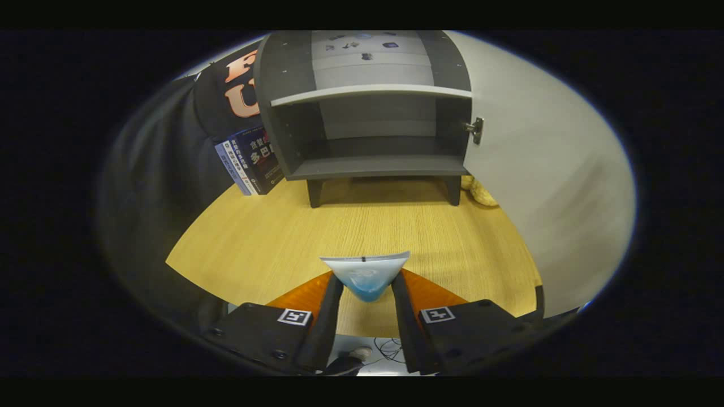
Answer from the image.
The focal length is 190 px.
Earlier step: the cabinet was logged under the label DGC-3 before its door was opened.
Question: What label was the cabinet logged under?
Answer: DGC-3

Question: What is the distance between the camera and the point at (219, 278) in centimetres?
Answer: 28.1

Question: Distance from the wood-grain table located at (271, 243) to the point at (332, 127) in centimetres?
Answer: 42.4

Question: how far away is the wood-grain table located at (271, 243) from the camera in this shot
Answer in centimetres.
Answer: 35.1

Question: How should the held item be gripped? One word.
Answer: Gently

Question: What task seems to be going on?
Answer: The gripper seems to be bringing a blue-and-white object towards an open grey cabinet.

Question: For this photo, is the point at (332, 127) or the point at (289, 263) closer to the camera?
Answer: point at (289, 263)

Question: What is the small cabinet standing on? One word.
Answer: Table

